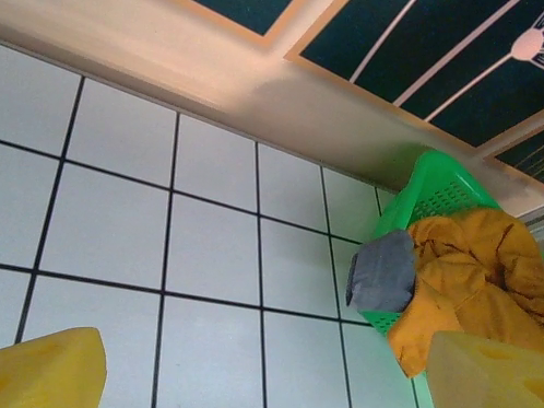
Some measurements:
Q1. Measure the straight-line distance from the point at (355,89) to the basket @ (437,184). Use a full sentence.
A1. The straight-line distance between the point at (355,89) and the basket @ (437,184) is 0.186 meters.

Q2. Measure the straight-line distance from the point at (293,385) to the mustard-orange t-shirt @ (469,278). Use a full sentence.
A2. The straight-line distance between the point at (293,385) and the mustard-orange t-shirt @ (469,278) is 0.243 meters.

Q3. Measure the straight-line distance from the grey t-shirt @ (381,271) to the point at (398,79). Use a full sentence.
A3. The straight-line distance between the grey t-shirt @ (381,271) and the point at (398,79) is 0.217 meters.

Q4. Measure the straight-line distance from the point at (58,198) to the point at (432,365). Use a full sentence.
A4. The straight-line distance between the point at (58,198) and the point at (432,365) is 0.326 meters.

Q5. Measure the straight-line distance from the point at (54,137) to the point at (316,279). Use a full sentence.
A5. The straight-line distance between the point at (54,137) and the point at (316,279) is 0.293 meters.

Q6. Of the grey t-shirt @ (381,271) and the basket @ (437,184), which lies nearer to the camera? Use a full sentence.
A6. The nearer to the camera, of the grey t-shirt @ (381,271) and the basket @ (437,184), is the grey t-shirt.

